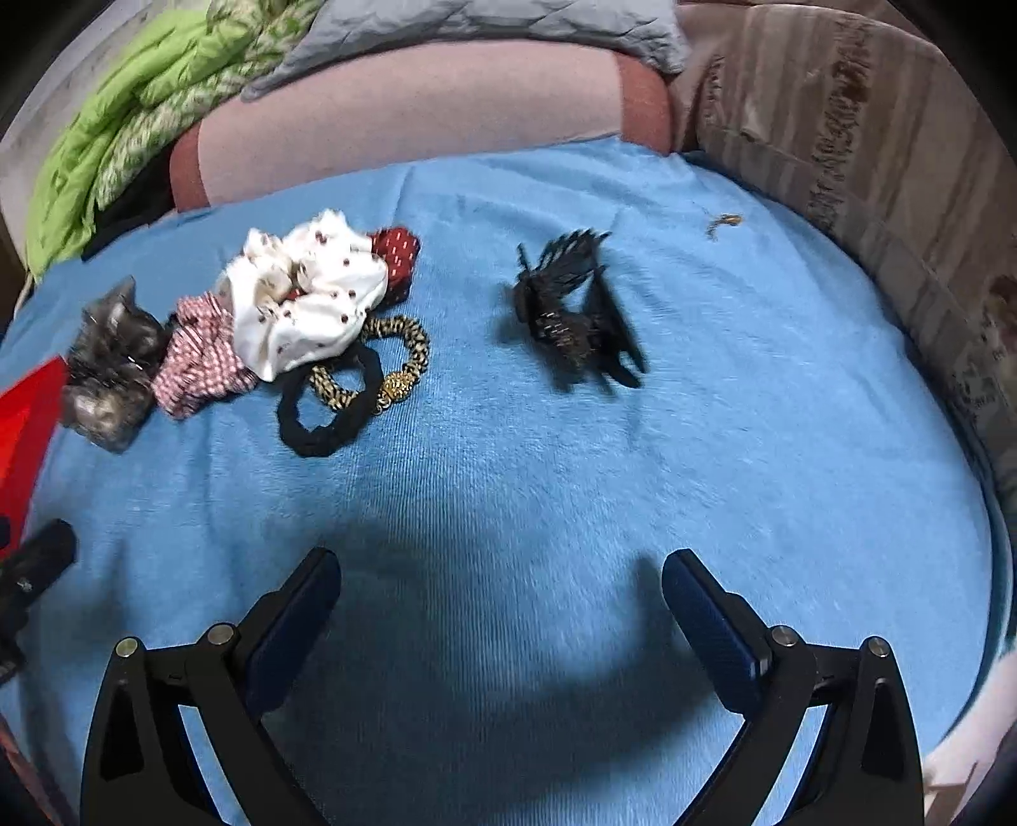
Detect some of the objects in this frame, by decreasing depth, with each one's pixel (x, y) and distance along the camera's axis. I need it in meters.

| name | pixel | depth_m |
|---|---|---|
| red patterned scrunchie | [399, 248] | 0.199 |
| leopard print hair tie | [397, 385] | 0.162 |
| white satin scrunchie | [304, 296] | 0.155 |
| pink checkered scrunchie | [201, 365] | 0.152 |
| black hair claw clip | [596, 338] | 0.152 |
| black hair tie | [323, 441] | 0.146 |

